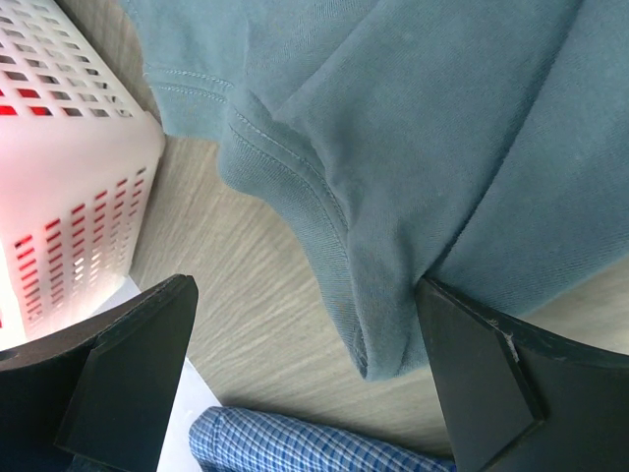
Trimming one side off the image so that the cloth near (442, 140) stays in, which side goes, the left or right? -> Left
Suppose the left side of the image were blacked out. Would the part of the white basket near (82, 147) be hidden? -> Yes
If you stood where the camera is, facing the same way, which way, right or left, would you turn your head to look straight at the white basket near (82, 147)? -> Left
